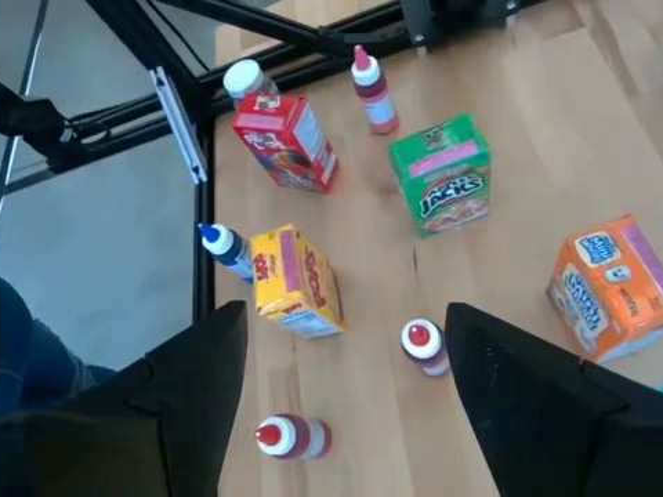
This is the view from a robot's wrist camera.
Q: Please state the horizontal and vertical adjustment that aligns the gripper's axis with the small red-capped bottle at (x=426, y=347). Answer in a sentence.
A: It's 7.5 cm to the right and 12.8 cm down.
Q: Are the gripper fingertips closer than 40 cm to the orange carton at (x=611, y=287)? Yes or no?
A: yes
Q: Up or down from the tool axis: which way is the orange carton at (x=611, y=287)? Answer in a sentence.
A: In gripper coordinates, pointing straight at the orange carton at (x=611, y=287) requires the gripper to move down.
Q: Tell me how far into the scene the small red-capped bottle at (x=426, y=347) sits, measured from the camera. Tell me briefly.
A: Around 32.7 cm.
